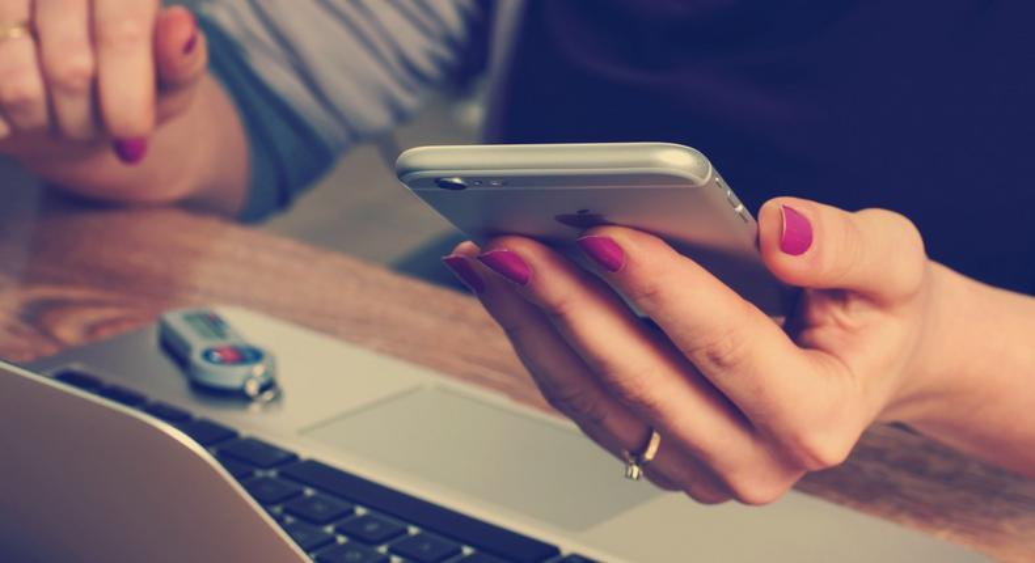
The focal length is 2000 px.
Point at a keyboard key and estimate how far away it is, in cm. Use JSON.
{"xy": [257, 453], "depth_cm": 51.7}
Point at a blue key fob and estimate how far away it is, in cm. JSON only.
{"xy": [218, 355], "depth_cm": 55.9}
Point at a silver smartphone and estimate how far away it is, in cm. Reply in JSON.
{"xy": [596, 198], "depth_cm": 41.6}
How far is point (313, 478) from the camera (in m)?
0.503
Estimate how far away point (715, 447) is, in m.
0.465
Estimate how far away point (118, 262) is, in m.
0.669
